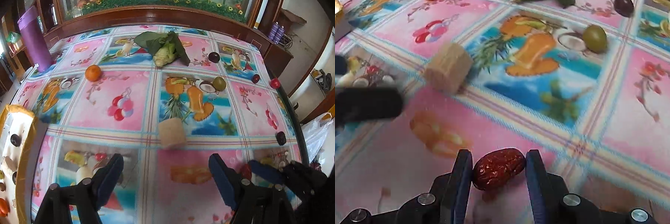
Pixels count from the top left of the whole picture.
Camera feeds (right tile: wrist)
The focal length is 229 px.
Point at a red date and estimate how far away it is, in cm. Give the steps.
Pixel: (499, 169)
Edge pixels: (475, 188), (518, 149)
Size in pixels = √((518 − 475)² + (188 − 149)²) = 58 px
Physical size ≈ 3.1 cm
Distance from the camera = focal length × physical size / size in pixels = 229 × 3.1 / 58 = 12.2 cm
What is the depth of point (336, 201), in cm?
12.5
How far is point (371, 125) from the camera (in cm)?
16.6
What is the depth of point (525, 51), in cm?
20.6
